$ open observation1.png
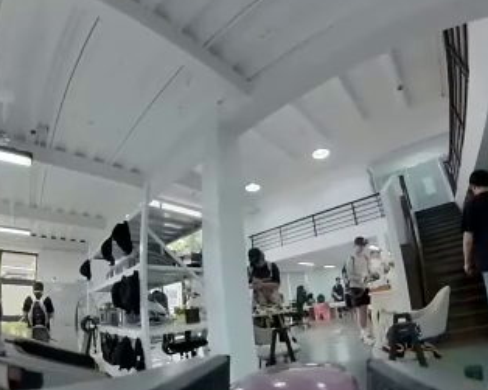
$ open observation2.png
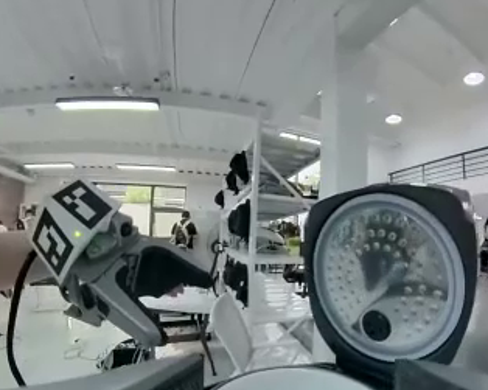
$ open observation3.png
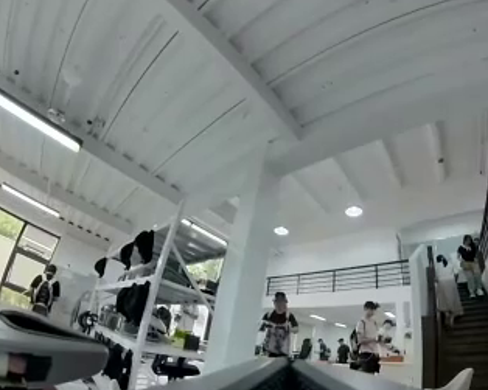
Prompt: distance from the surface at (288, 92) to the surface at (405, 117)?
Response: 0.87 m

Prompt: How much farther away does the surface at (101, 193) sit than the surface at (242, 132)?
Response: 1.54 m

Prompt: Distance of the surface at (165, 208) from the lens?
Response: 3.50 m

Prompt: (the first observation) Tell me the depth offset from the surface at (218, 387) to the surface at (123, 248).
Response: 1.60 m

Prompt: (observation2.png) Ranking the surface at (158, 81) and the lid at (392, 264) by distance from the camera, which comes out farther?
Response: The surface at (158, 81)

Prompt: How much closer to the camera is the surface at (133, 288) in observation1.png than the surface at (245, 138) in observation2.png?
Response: 2.83 m

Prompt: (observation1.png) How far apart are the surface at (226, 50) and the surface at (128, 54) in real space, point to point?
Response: 0.72 m

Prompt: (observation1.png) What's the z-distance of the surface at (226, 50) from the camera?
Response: 1.71 m

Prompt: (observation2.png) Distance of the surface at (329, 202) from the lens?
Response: 0.33 m

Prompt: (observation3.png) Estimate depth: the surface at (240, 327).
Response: 1.34 m

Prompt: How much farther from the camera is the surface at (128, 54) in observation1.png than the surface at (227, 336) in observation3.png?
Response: 0.41 m

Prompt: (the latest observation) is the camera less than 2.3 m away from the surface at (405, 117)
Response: Yes

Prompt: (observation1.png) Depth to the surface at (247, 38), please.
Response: 1.61 m

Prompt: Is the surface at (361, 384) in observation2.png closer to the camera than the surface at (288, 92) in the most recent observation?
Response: Yes

